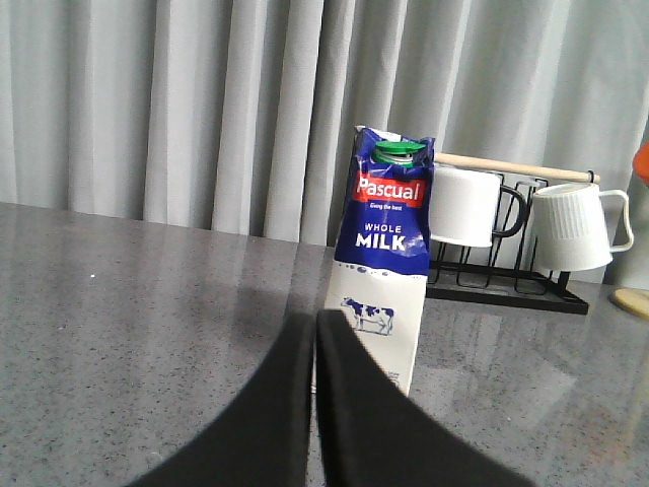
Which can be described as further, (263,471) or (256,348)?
(256,348)

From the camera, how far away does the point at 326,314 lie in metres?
0.117

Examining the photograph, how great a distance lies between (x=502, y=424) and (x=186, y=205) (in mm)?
566

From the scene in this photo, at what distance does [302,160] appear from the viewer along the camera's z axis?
758mm

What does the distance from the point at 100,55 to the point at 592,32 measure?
707 millimetres

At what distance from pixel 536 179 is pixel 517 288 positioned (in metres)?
0.151

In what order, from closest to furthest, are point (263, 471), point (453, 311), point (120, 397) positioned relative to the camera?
point (263, 471) < point (120, 397) < point (453, 311)

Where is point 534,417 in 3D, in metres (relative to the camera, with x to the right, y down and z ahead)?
(0.165, 0.154, 0.395)

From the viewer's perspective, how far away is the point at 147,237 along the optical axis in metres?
0.699

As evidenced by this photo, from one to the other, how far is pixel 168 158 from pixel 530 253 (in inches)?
21.70

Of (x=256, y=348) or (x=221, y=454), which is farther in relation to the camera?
(x=256, y=348)

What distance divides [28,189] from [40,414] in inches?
22.22

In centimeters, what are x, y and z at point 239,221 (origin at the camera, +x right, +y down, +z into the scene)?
(-13.4, 0.1, 78.0)

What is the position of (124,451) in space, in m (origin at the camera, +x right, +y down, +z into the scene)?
(-0.117, 0.135, 0.293)

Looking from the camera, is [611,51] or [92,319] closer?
[92,319]

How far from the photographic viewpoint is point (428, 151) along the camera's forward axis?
0.354 m

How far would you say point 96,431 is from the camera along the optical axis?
306mm

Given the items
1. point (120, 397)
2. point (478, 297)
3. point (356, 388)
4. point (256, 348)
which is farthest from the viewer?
point (478, 297)

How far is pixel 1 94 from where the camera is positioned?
0.720 m

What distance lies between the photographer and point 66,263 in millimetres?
563

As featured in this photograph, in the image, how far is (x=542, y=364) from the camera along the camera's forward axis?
1.609 ft

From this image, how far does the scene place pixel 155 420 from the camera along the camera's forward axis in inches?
12.76

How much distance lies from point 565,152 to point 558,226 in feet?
0.632
